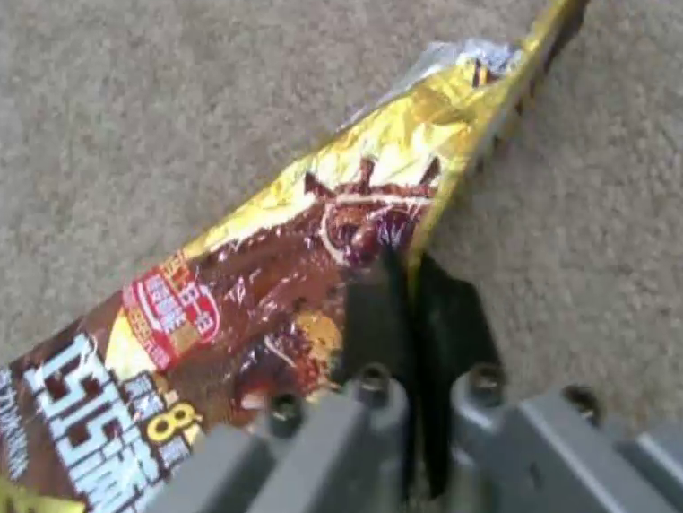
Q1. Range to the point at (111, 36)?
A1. Approximately 19.8 cm.

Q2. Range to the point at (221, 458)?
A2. Approximately 7.6 cm.

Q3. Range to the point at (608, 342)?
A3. Approximately 11.0 cm.

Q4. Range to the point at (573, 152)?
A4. Approximately 13.0 cm.

